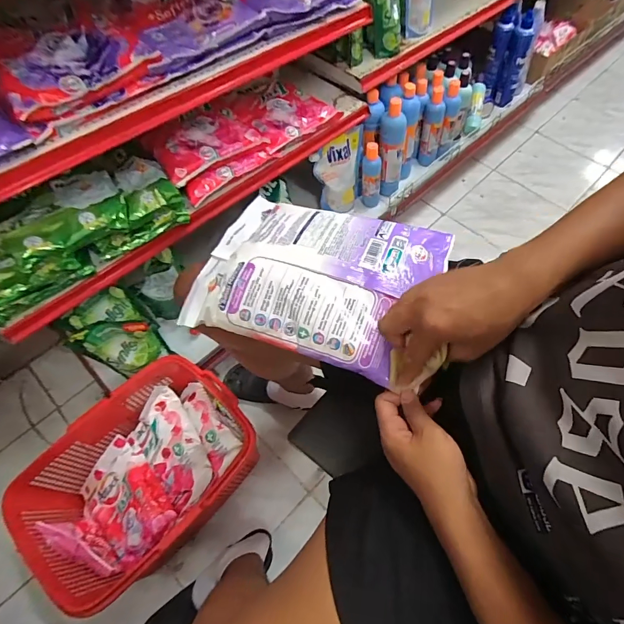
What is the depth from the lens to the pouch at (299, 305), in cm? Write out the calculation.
Edges: (180, 308), (395, 375)
Physical span across the line of sight ≈ 26.0 cm
Apparent span = √((395 - 180)² + (375 - 308)²) = 225 px
Focal length ≈ 380 px
Depth = focal length · physical span / apparent span = 380 · 26.0 / 225 = 43.9 cm
